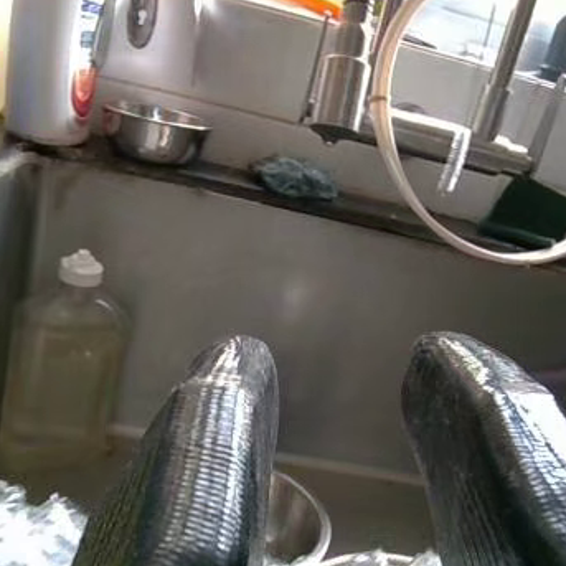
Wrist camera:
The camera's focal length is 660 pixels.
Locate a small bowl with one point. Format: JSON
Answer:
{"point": [155, 132]}
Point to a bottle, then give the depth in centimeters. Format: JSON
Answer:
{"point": [58, 372], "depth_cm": 47.7}
